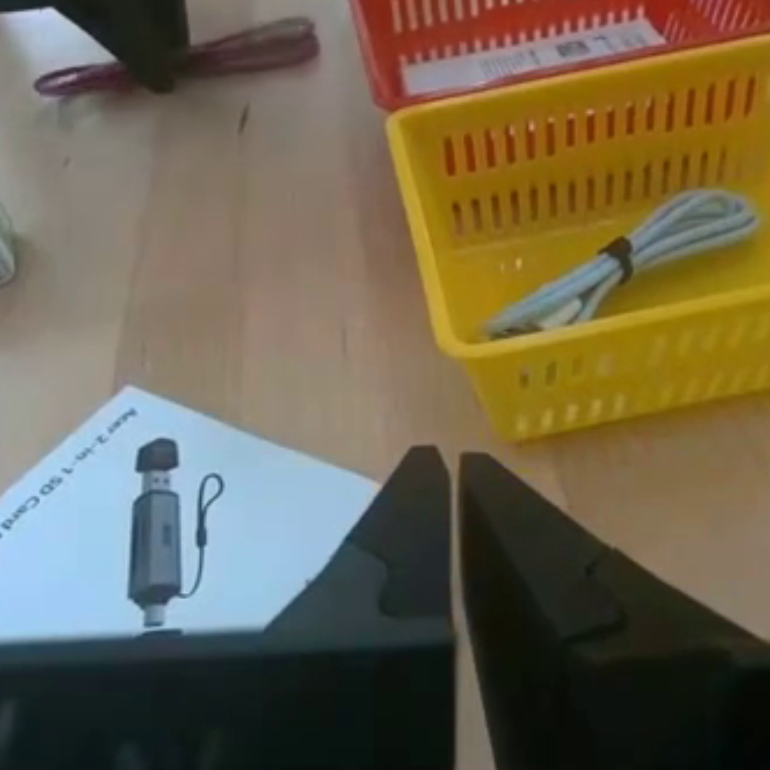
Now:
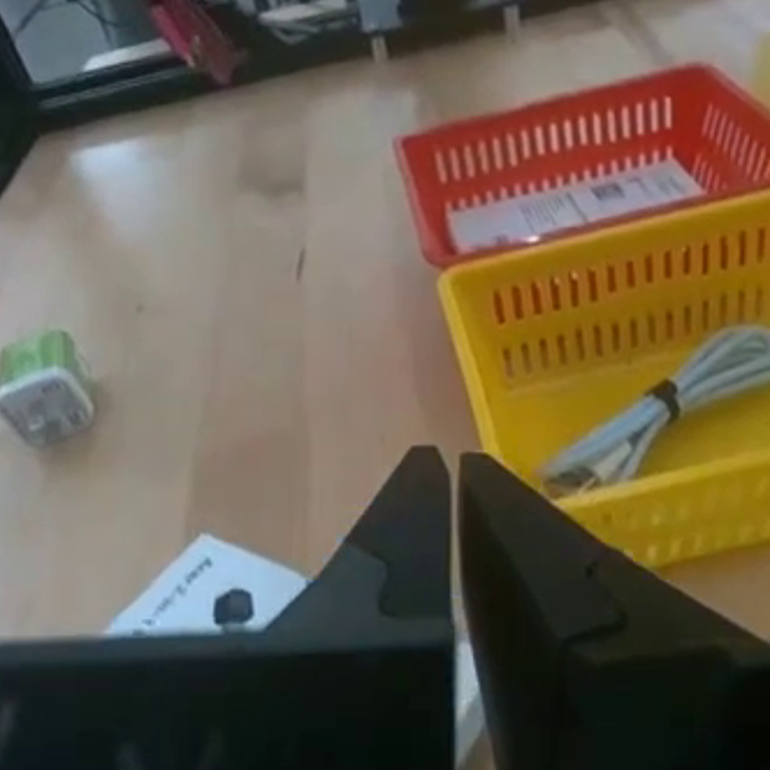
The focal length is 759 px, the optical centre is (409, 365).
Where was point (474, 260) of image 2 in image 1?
[424, 103]
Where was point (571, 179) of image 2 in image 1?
[535, 35]
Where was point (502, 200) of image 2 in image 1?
[460, 55]
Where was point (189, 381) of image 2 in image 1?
[118, 236]
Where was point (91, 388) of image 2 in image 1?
[11, 240]
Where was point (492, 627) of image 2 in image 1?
on the gripper
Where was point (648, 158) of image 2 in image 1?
[617, 16]
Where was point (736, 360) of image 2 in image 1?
[694, 222]
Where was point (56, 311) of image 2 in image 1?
out of view
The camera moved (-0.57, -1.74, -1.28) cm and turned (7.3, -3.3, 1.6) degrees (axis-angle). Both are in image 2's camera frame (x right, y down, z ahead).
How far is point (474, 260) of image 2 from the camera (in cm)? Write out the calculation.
Same point in image 1: (424, 103)
Lens distortion: small
Without the rotation = (424, 103) rotated by (-7.3, 3.3, -1.6) degrees = (461, 206)
Parallax in y = 206 − 260 = -54 px
Pixels from centre = 206 − 365 = -159 px
Depth = (focal length × move down − pixels from centre × move ahead) ÷ parallax = (759 × (-1.74) − (-159) × (-1.28)) ÷ (-54) = (-1320.66 − 203.52) ÷ (-54) = -1524.18 ÷ (-54) = 28.2 cm
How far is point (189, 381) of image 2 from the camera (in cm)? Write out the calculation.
Same point in image 1: (118, 236)
Lens distortion: small
Without the rotation = (118, 236) rotated by (-7.3, 3.3, -1.6) degrees = (168, 343)
Parallax in y = 343 − 381 = -38 px
Pixels from centre = 343 − 365 = -22 px
Depth = (focal length × move down − pixels from centre × move ahead) ÷ parallax = (759 × (-1.74) − (-22) × (-1.28)) ÷ (-38) = (-1320.66 − 28.16) ÷ (-38) = -1348.82 ÷ (-38) = 35.5 cm
